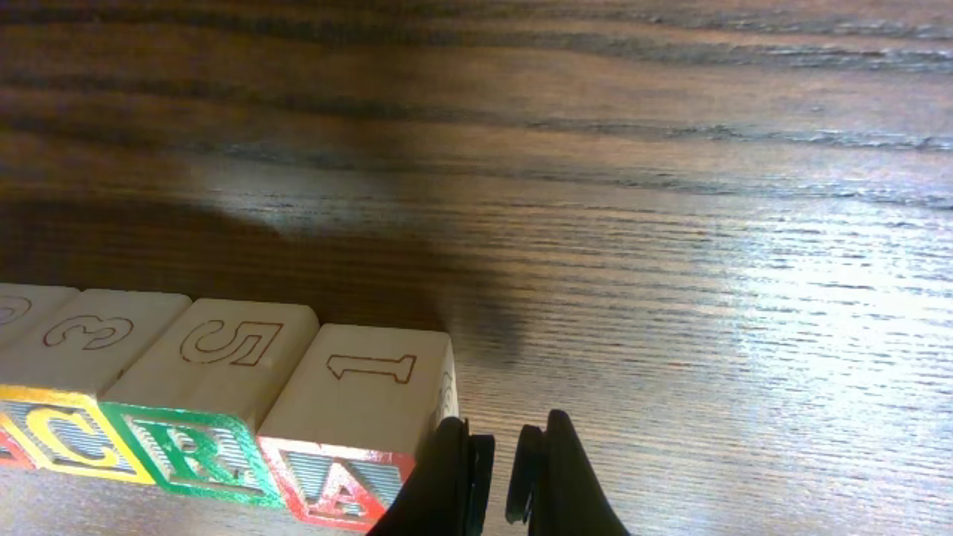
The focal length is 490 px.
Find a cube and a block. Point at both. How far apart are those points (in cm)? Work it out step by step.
Cube: at (67, 359), depth ≈ 9.7 cm
Block: at (189, 401), depth ≈ 8.8 cm
Offset in the image plane ≈ 3.1 cm
Depth offset = 9.7 - 8.8 = 0.9 cm
Straight-line distance = sqrt(offset in the image plane^2 + depth offset^2) = sqrt(3.1^2 + 0.9^2) = 3.2 cm
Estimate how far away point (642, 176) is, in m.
0.08
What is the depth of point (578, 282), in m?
0.09
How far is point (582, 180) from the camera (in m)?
0.08
